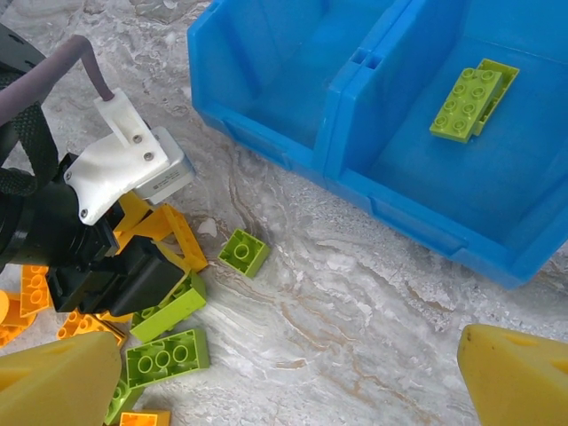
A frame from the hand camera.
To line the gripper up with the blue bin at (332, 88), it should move 3.1 cm to the right and 4.9 cm up.
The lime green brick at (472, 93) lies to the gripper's right.
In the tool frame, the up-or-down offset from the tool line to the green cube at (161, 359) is 15.9 cm down.
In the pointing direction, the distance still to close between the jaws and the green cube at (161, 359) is 13.7 cm.
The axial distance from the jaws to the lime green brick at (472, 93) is 22.9 cm.
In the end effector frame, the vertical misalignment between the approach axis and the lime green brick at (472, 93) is 4.0 cm up.
